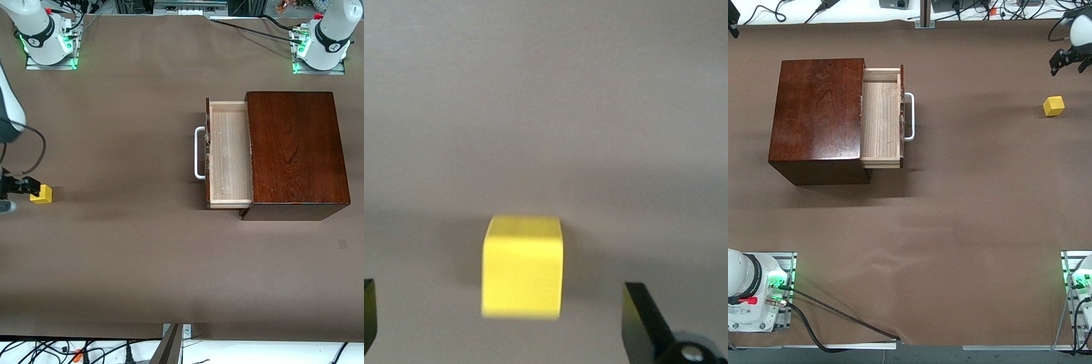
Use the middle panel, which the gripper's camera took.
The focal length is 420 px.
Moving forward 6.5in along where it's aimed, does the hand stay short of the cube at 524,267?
no
